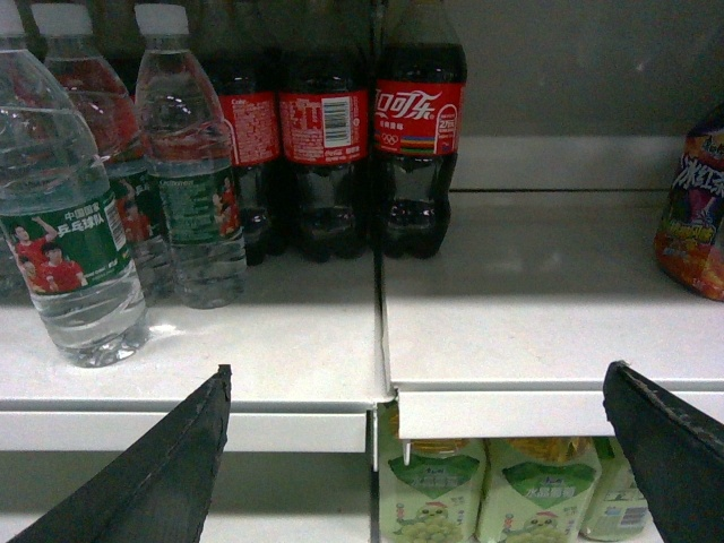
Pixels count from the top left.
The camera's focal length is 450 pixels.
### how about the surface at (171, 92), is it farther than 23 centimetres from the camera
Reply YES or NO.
YES

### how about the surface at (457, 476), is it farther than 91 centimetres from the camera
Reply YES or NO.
NO

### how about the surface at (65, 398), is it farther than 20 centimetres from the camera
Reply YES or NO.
YES

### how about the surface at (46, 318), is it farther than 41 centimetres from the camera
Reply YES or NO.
NO

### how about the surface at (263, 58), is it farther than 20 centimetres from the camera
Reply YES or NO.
YES

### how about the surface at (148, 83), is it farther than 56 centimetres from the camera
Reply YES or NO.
NO

